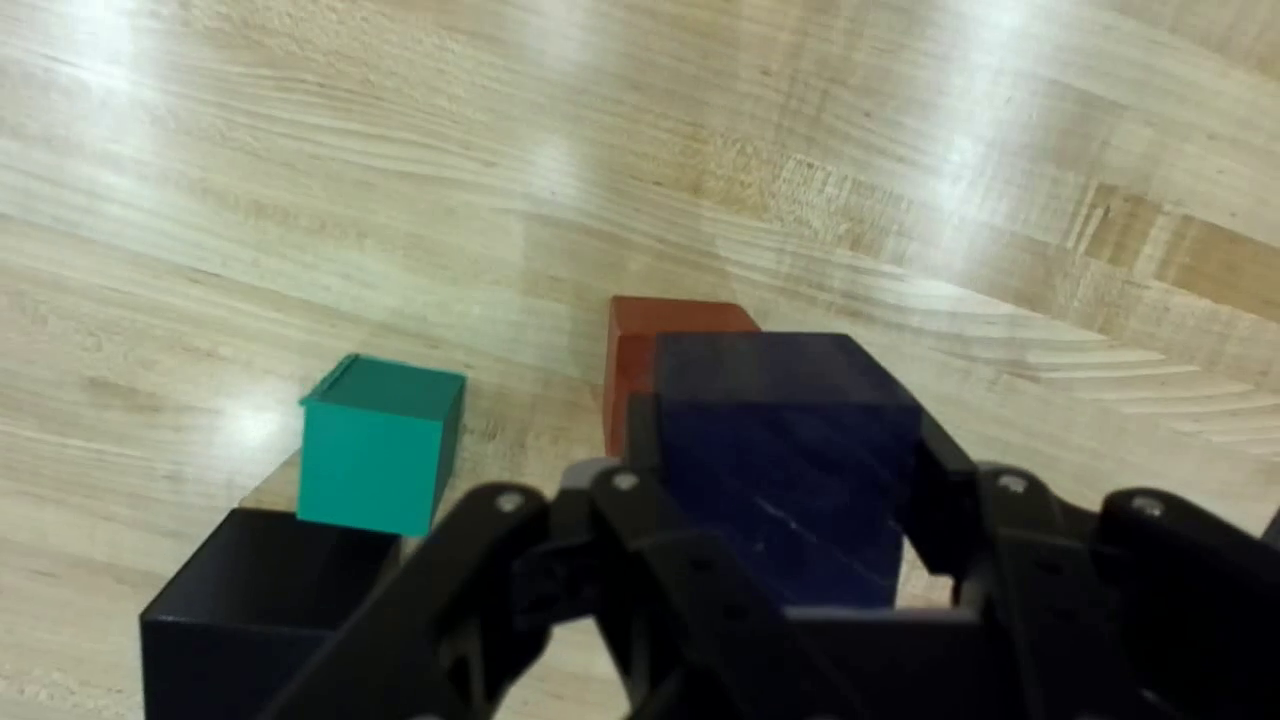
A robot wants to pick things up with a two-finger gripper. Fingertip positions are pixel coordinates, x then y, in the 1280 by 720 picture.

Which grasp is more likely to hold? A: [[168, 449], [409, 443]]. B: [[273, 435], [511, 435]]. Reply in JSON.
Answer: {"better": "B", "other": "finger_hits_object"}

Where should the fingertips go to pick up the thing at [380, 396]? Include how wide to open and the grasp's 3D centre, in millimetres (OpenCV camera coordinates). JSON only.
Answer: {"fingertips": [[300, 418], [483, 447]], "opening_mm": 66, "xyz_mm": [-91, 27, 270]}

